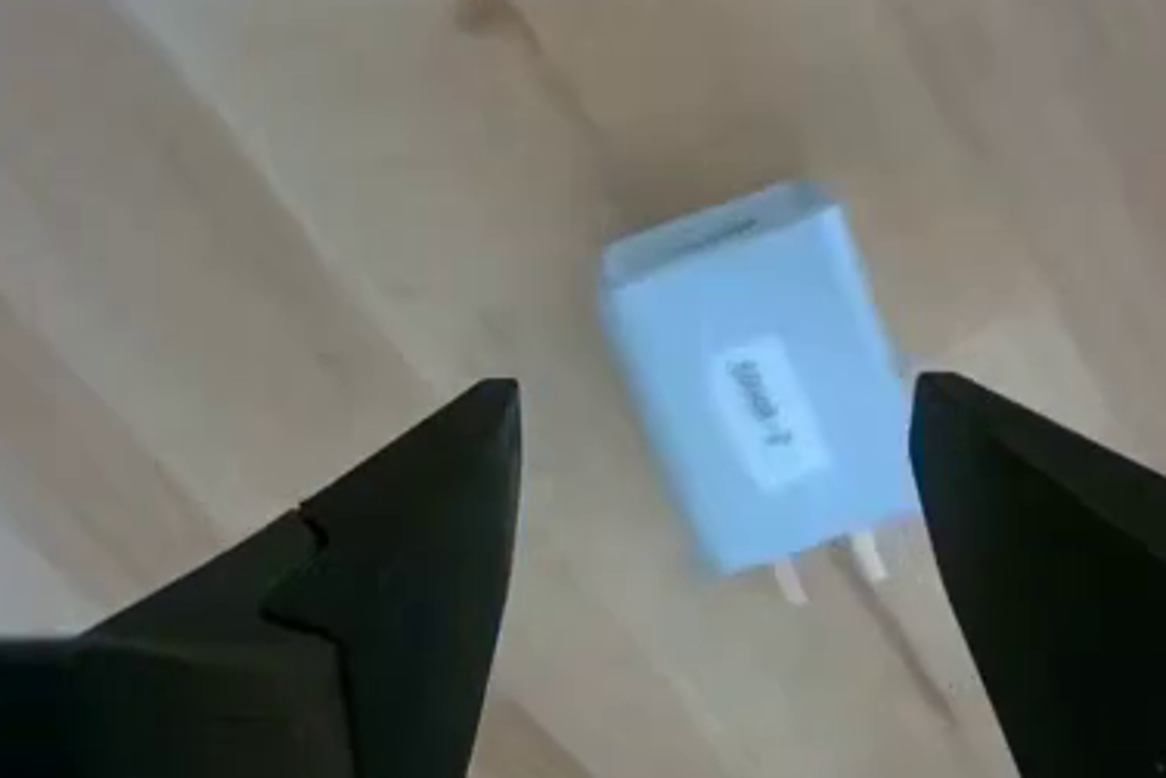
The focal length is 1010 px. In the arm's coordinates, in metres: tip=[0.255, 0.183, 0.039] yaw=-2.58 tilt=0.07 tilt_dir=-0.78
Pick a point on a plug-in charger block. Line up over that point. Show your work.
Plug-in charger block: pixel (745, 327)
Going straight down, the gripper lands at: (726, 344)
Gap right in the image ≈ 0.003 m
Gap up in the image ≈ 0.003 m
Image right, in the arm's axes = (cos(yaw), sin(yaw)) = (cos(-2.58), sin(-2.58)) = (-0.846, -0.533)
Image up, in the arm's axes = (-sin(yaw), cos(yaw)) = (0.533, -0.846)
Move = gap right · image right + gap up · image up = 0.003 · (-0.846, -0.533) + 0.003 · (0.533, -0.846) = (-0.001, -0.004) m
New position = tip + move = (0.255, 0.183) + (-0.001, -0.004) = (0.254, 0.179) m
Distance to move = √((-0.001)² + (-0.004)²) = 0.004 m
Lined up before moving (within 0.02 m)? 0.004 < 0.02, so yes
